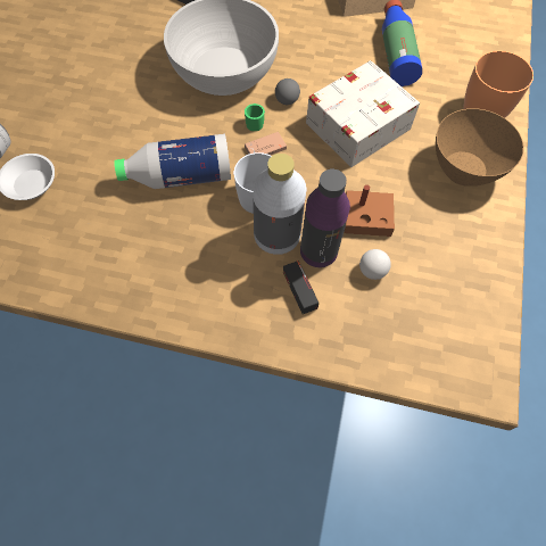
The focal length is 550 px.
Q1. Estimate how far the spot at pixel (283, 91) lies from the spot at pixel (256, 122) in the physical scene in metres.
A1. Approximately 0.067 m

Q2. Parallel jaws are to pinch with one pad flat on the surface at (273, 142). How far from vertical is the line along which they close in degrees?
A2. Approximately 1 deg

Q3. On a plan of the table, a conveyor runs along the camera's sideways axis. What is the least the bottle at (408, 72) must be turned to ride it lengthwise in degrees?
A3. Approximately 88 deg

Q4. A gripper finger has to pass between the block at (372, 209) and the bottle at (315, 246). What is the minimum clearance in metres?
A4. Approximately 0.019 m

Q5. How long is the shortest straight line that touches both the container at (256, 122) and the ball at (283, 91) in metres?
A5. Approximately 0.036 m

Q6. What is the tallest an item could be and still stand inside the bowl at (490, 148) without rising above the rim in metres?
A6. Approximately 0.061 m

